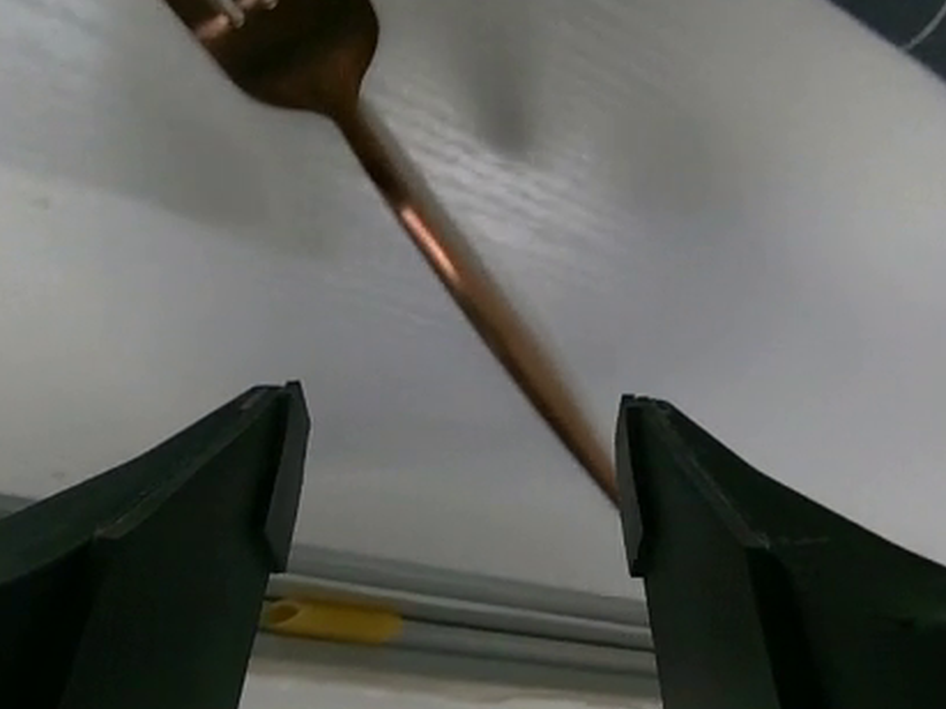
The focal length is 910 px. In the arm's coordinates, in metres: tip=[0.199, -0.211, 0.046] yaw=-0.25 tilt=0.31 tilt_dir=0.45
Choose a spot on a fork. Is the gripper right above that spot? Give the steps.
Fork: pixel (293, 37)
Going straight down, the gripper lands at: (414, 273)
Gap right in the picture: about -0.017 m
Gap up in the picture: about 0.050 m
Picture right, in the arm's axes = (cos(yaw), sin(yaw)) = (cos(-0.25), sin(-0.25)) = (0.969, -0.247)
Picture up, in the arm's axes = (-sin(yaw), cos(yaw)) = (0.247, 0.969)
Move = gap right * picture right + gap up * picture up = -0.017 * (0.969, -0.247) + 0.050 * (0.247, 0.969) = (-0.004, 0.053) m
Target = tip + move = (0.199, -0.211) + (-0.004, 0.053) = (0.195, -0.158) m
Distance to move = sqrt((-0.004)^2 + 0.053^2) = 0.053 m
Lined up (within 0.02 m)? 0.053 >= 0.02, so no
